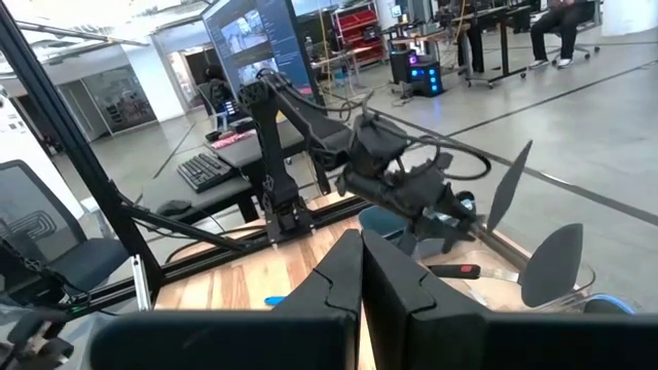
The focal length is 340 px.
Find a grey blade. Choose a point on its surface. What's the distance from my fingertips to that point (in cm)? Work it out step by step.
Where the fingertips would meet: at (362, 243), depth ~ 10.9 cm
Grey blade: at (549, 275), depth ~ 42.9 cm
Forward = object depth - fingertip depth = 42.9 - 10.9 = 32.0 cm
Right of the fingertips ~ 27.4 cm
Down from the fingertips ~ 9.8 cm
Distance = sqrt(forward**2 + right**2 + down**2) = sqrt(32.0**2 + 27.4**2 + 9.8**2) = 43.3 cm
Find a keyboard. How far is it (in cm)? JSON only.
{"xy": [204, 171], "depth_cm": 131.5}
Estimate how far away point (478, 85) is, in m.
4.929
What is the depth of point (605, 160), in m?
2.363
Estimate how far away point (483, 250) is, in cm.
65.3
